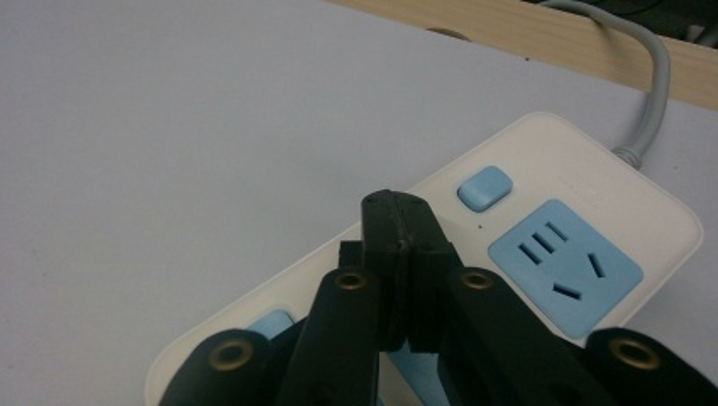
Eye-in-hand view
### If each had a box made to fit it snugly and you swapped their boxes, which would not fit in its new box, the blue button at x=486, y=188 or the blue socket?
The blue socket

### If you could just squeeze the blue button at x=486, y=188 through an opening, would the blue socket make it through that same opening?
No

